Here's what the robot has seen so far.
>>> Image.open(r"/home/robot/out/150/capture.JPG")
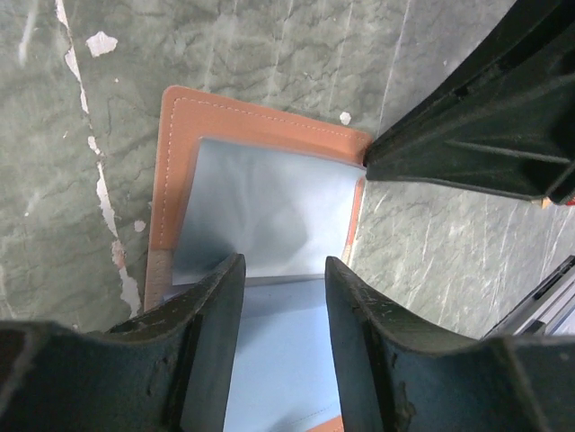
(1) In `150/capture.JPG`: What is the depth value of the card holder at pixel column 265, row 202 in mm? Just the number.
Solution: 153
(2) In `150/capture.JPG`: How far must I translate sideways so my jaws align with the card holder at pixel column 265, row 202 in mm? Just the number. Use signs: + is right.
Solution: -11
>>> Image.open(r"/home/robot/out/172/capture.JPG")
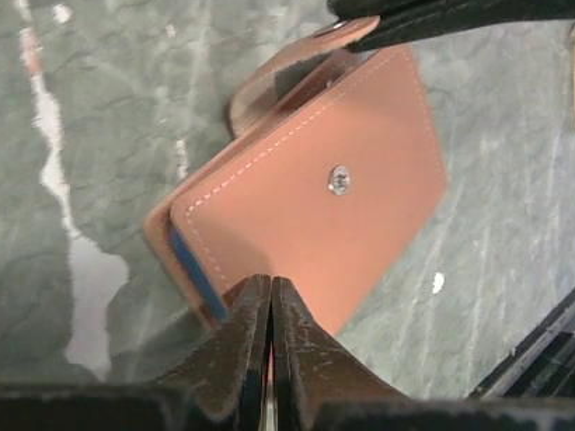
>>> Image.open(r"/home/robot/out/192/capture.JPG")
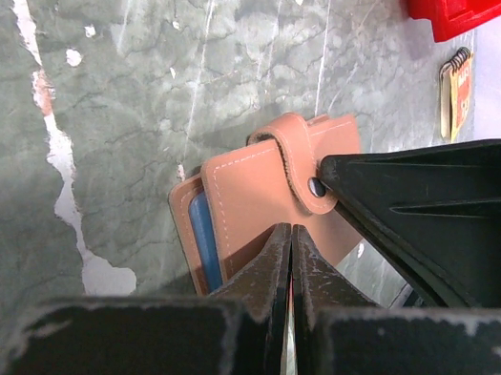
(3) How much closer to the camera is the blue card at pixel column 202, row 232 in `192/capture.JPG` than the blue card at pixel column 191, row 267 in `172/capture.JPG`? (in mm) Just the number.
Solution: 22
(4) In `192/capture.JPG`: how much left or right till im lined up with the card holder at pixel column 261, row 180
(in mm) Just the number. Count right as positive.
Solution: -14
